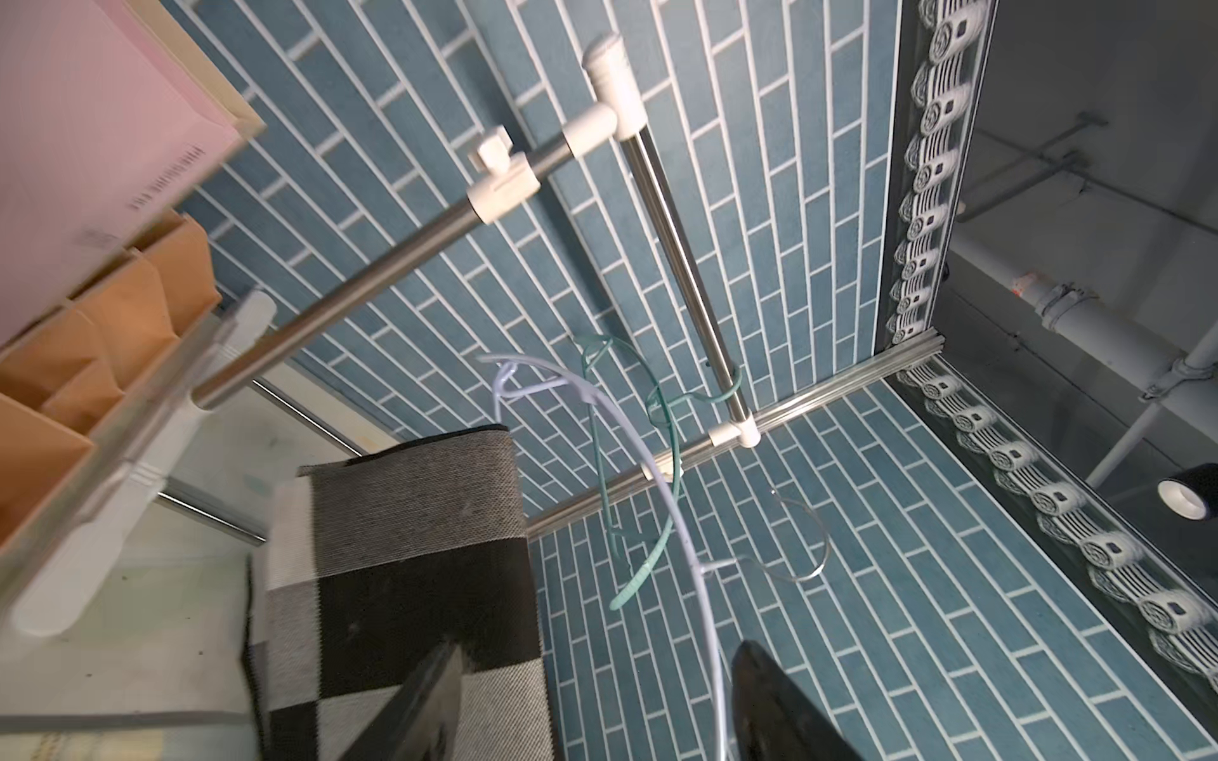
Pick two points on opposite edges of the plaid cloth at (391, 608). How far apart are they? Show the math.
Real span ≈ 18.7 cm
Edges: (266, 624), (534, 590)
Span in the image = √((534 - 266)² + (624 - 590)²) = 270 px
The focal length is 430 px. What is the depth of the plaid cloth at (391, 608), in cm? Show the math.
Depth = focal length · real span / span in the image = 430 · 18.7 / 270 = 29.8 cm
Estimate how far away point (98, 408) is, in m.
0.33
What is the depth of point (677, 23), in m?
0.41
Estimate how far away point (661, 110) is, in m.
0.46
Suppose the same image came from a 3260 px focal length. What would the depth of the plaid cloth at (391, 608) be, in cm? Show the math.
Depth = focal length · real span / span in the image = 3260 · 18.7 / 270 = 225.8 cm
